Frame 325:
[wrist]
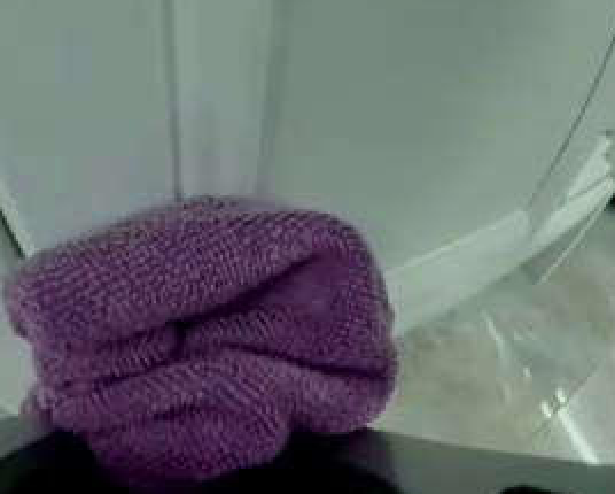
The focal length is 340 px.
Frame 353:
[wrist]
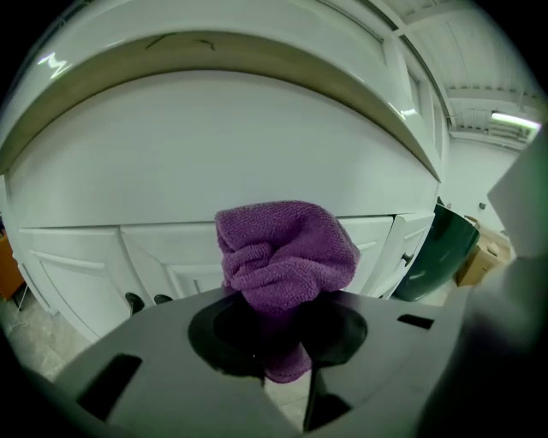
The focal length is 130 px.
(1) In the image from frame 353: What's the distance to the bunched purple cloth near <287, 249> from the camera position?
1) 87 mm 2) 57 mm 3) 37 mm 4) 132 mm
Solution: 1) 87 mm
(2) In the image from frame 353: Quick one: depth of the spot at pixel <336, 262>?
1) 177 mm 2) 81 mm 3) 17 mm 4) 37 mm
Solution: 2) 81 mm
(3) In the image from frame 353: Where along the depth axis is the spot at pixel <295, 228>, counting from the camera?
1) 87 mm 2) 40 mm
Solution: 1) 87 mm
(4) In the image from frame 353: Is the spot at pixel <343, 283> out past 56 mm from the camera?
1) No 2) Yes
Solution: 2) Yes
